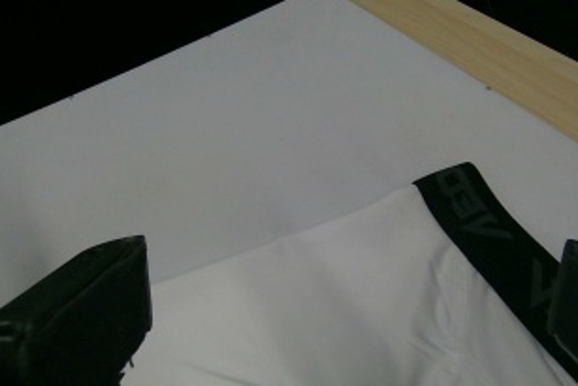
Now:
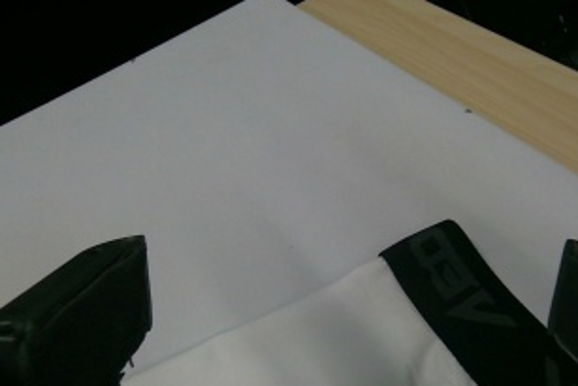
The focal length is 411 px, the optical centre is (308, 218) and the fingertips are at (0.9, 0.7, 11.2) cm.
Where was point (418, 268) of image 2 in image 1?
[442, 195]
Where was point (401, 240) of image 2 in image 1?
[430, 174]
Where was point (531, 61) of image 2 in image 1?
[546, 55]
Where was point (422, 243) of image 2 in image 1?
[446, 177]
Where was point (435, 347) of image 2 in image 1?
[452, 248]
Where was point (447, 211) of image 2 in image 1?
[465, 159]
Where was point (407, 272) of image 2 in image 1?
[433, 196]
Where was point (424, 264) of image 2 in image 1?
[446, 192]
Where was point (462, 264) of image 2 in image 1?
[475, 194]
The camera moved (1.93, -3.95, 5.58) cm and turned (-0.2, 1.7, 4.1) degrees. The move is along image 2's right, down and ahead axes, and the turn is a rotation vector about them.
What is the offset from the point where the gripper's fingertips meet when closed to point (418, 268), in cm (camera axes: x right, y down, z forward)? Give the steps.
Match in image 1: (442, 195)
Lens distortion: small
Corrected for the turn = (442, 195) rotated by (0.2, -1.7, -4.1) degrees = (427, 185)
Parallax in y = 185 - 268 = -83 px
Pixels from centre = 185 - 218 = -33 px
Depth = (focal length * move down - pixels from centre * move ahead) / parallax = (411 * (-3.95) - (-33) * 5.58) / (-83) = (-1623.45 - (-184.14)) / (-83) = -1439.31 / (-83) = 17.3 cm
Right of the camera = (x - centre x) * depth / focal length = (418 - 308) * 17.3 / 411 = 4.6 cm
Down from the camera = (y - centre y) * depth / focal length = (268 - 218) * 17.3 / 411 = 2.1 cm
From the fingertips = (right, down, depth) - fingertips = (4.6, 2.1, 17.3) - (0.9, 0.7, 11.2) = (3.7, 1.4, 6.1) cm
Between the fingers? no
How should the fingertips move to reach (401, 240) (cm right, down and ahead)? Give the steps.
Match in image 1: (430, 174)
Lens distortion: small
Corrected for the turn = (430, 174) rotated by (0.2, -1.7, -4.1) degrees = (413, 165)
Parallax in y = 165 - 240 = -75 px
Pixels from centre = 165 - 218 = -53 px
Depth = (focal length * move down - pixels from centre * move ahead) / parallax = (411 * (-3.95) - (-53) * 5.58) / (-75) = (-1623.45 - (-295.74)) / (-75) = -1327.71 / (-75) = 17.7 cm
Right of the camera = (x - centre x) * depth / focal length = (401 - 308) * 17.7 / 411 = 4.0 cm
Down from the camera = (y - centre y) * depth / focal length = (240 - 218) * 17.7 / 411 = 0.9 cm
From the fingertips = (right, down, depth) - fingertips = (4.0, 0.9, 17.7) - (0.9, 0.7, 11.2) = (3.1, 0.2, 6.5) cm
Between the fingers? no
